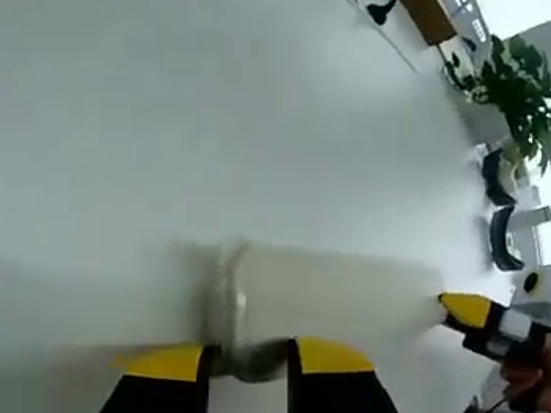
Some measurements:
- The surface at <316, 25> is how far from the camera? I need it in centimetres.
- about 28.5 centimetres
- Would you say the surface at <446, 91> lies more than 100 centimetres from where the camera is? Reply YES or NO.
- NO
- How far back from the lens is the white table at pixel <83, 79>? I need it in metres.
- about 0.120 metres
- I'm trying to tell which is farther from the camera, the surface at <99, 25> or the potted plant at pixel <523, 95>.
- the potted plant at pixel <523, 95>
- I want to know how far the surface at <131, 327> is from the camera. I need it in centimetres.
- about 11.5 centimetres
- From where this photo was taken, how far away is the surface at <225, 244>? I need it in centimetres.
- about 15.6 centimetres
